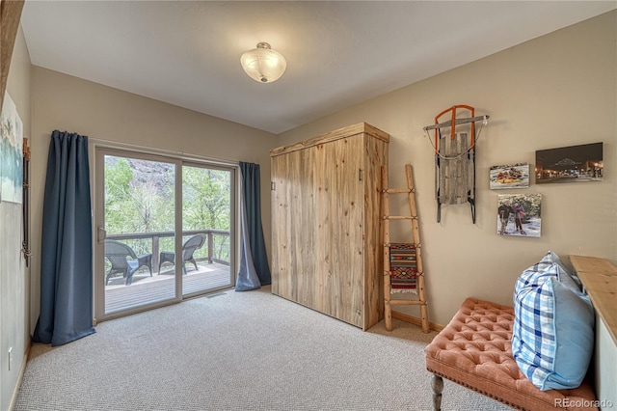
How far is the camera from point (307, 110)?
347 cm

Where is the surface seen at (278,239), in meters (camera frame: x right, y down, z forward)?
(-0.44, 0.50, 3.57)

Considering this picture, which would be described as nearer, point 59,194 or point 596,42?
point 596,42

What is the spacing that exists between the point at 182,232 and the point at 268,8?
289 cm

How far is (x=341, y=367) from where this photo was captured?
1976 millimetres

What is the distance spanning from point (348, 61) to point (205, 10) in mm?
1248

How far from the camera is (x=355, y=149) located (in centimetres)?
266

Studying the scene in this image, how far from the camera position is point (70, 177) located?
2469 millimetres

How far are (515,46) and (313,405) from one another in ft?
10.6

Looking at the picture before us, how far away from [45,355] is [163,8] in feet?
9.78

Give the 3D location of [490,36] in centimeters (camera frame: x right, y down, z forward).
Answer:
(148, -138, 200)

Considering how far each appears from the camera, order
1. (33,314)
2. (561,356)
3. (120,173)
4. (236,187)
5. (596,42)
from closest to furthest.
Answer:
(561,356), (596,42), (33,314), (120,173), (236,187)

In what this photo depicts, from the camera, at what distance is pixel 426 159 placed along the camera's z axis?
263cm

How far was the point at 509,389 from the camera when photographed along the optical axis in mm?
1229

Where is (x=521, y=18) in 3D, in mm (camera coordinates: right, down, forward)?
(1579, -1386, 1820)

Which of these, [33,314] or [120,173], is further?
[120,173]

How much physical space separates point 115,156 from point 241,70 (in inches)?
73.8

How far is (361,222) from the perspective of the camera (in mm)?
2609

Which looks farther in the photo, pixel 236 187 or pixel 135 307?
pixel 236 187

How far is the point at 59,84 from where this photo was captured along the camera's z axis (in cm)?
250

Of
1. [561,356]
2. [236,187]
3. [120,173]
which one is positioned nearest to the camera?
[561,356]

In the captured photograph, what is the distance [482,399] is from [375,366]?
0.71 meters

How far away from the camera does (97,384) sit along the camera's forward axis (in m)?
1.78
